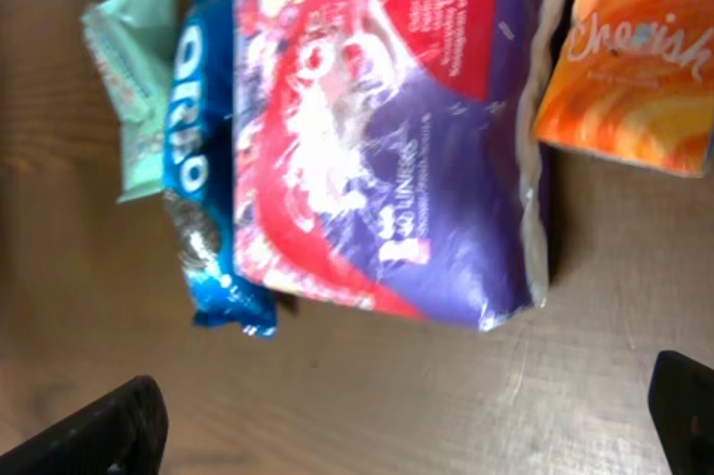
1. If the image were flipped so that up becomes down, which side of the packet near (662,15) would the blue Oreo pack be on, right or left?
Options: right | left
left
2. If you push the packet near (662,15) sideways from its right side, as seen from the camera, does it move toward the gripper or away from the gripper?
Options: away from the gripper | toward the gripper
toward the gripper
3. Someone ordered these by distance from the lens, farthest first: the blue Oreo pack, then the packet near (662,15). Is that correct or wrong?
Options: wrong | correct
correct
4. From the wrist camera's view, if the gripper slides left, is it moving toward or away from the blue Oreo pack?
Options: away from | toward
toward
